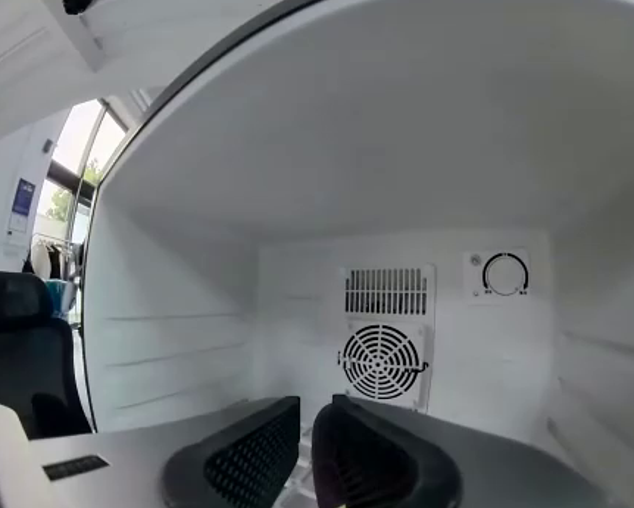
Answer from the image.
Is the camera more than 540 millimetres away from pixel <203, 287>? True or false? False
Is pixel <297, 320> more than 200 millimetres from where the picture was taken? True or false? True
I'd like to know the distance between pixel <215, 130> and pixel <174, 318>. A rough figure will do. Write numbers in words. One hundred eighty-two millimetres
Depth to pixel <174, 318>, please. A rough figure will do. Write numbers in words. One hundred ninety-four millimetres
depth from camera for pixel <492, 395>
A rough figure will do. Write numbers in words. One hundred fifty-two millimetres
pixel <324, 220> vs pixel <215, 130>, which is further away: Pixel <324, 220>
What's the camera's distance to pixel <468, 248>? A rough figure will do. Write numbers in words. One hundred ninety-five millimetres
